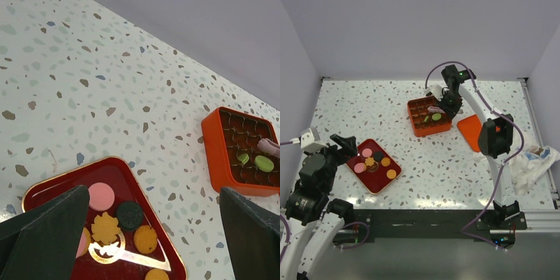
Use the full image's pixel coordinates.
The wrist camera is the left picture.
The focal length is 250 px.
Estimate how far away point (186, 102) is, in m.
0.590
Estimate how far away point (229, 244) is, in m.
0.127
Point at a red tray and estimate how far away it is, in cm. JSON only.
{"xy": [119, 181], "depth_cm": 41.7}
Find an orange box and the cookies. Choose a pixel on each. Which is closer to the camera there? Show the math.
Orange box: at (212, 156), depth ≈ 52.5 cm
Cookies: at (129, 215), depth ≈ 38.7 cm
Depths: 38.7 < 52.5
Answer: cookies
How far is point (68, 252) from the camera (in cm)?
11.6
